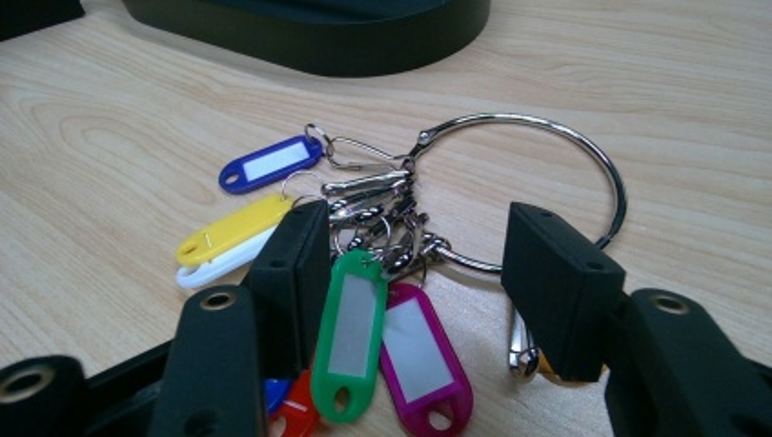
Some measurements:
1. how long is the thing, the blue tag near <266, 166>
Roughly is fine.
47 mm
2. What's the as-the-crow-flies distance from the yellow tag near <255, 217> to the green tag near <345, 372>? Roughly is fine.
71 mm
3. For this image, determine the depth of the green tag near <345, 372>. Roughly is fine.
109 mm
